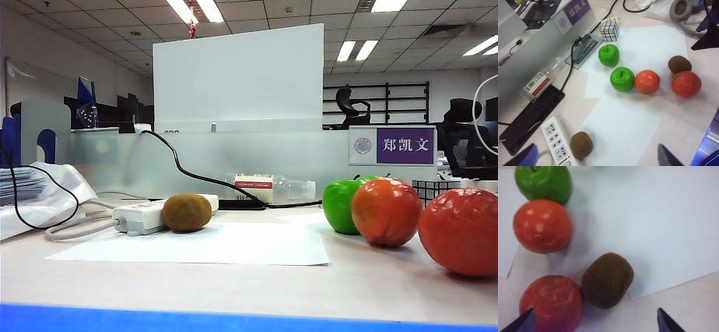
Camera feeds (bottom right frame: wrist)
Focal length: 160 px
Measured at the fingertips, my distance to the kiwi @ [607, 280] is 9 centimetres.
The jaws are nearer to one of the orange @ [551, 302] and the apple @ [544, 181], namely the orange.
